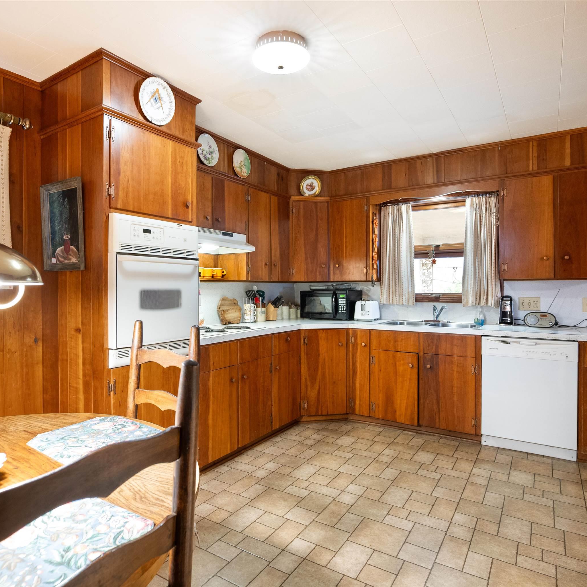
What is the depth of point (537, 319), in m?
3.255
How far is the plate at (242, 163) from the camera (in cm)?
331.1
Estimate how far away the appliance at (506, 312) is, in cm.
347.8
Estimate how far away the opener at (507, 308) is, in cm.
347.8
